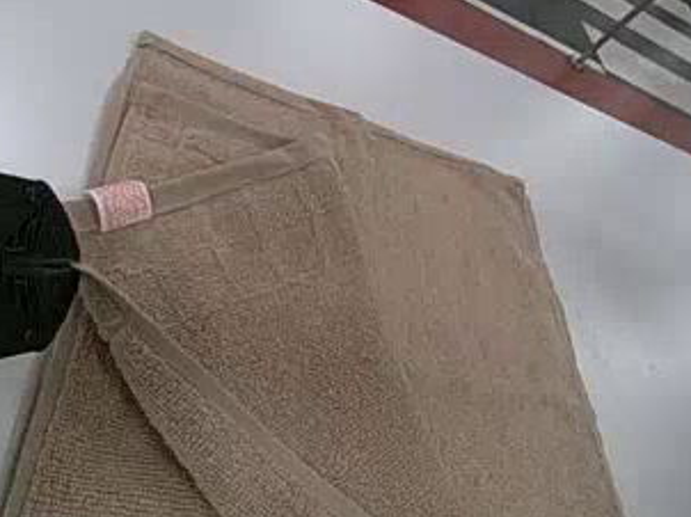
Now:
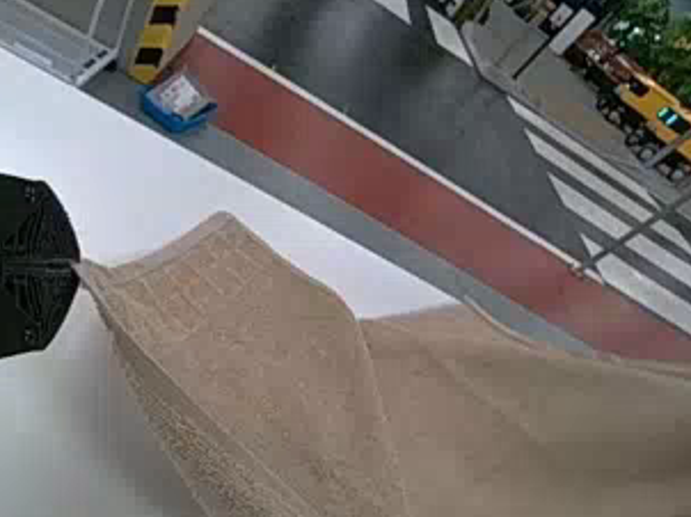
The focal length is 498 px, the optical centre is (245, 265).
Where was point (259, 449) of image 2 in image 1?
[208, 182]
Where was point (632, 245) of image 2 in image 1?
[634, 26]
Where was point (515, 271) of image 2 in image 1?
hidden
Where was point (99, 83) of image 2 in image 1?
out of view
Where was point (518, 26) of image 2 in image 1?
out of view
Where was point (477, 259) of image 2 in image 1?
hidden
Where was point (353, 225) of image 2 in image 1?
hidden
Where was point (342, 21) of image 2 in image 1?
out of view
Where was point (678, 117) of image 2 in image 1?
out of view
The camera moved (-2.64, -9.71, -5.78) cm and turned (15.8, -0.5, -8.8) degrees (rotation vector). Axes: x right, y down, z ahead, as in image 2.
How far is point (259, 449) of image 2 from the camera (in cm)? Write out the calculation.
Match in image 1: (208, 182)
Lens distortion: small
With the camera's turn undone = (208, 182) rotated by (-15.8, 0.5, 8.8) degrees = (215, 315)
Shift in y = 315 - 449 = -134 px
Pixels from centre = 315 - 265 = 50 px
Depth = (focal length * move down - pixels from centre * move ahead) / shift = (498 * (-9.71) - 50 * (-5.78)) / (-134) = (-4835.58 - (-289)) / (-134) = -4546.58 / (-134) = 33.9 cm
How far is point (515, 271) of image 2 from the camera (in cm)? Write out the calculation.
Match in image 1: hidden, so can't triangulate
Depth by eye ≈ 279.8 cm
